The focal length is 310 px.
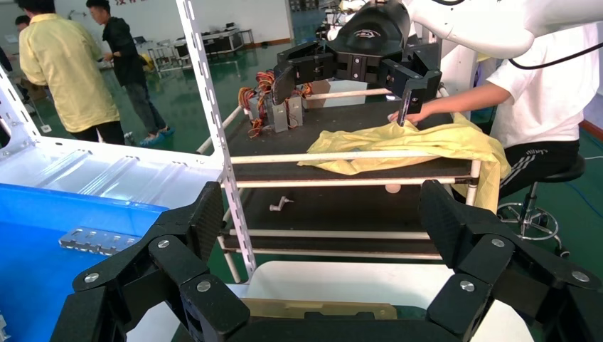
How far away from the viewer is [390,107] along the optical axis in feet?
6.232

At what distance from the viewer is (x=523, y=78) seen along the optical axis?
41.36 inches

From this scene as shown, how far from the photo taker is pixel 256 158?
51.34 inches

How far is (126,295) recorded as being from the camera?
0.311 feet

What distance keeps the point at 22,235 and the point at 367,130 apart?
1370mm

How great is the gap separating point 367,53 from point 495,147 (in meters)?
1.017

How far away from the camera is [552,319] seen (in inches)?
3.58

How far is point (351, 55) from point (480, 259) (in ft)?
0.899

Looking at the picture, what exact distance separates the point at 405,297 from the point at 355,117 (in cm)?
121.4

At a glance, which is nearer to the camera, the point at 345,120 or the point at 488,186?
the point at 488,186

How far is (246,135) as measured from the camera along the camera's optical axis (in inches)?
66.07

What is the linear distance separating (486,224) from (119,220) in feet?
1.638

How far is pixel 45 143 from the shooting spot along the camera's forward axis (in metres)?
0.812

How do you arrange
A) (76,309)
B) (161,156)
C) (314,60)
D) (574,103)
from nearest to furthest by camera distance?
(76,309) < (314,60) < (161,156) < (574,103)

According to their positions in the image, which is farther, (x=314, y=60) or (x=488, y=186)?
(x=488, y=186)

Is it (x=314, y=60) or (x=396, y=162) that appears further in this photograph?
(x=396, y=162)

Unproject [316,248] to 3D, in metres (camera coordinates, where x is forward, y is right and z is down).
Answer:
(1.320, 0.059, 0.313)

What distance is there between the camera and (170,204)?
2.026ft

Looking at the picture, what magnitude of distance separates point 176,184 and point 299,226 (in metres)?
0.806

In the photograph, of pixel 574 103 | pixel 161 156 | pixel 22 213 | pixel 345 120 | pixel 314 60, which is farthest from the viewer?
pixel 345 120

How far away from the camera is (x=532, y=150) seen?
1.173 metres

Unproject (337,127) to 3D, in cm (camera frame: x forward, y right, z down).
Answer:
(171.4, 19.4, -25.9)

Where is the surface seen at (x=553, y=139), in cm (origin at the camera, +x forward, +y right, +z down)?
(114.0, 93.5, -13.2)
